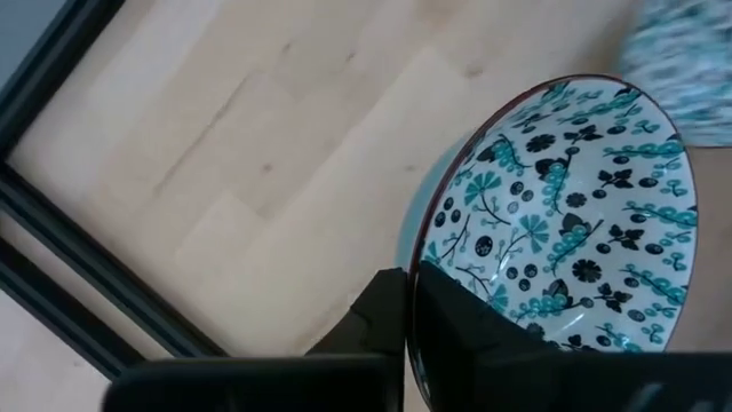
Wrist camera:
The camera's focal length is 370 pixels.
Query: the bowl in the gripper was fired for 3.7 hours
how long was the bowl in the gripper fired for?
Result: 3.7 hours
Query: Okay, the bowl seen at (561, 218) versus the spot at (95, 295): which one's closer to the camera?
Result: bowl seen at (561, 218)
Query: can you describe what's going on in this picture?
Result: a dark gripper is holding a bowl by its rim, tilted so the teal and black floral pattern inside shows. below it is a light wood surface, with black bars on the left side. another teal and white patterned item is blurry in the top right corner.
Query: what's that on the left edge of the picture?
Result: it's a set of straight black bars that look like part of a frame.
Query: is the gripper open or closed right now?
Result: closed on the bowl's rim
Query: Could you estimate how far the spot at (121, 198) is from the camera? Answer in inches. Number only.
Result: 12.1
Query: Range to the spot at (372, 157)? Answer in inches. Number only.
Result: 11.8
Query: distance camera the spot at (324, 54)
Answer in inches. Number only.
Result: 11.5
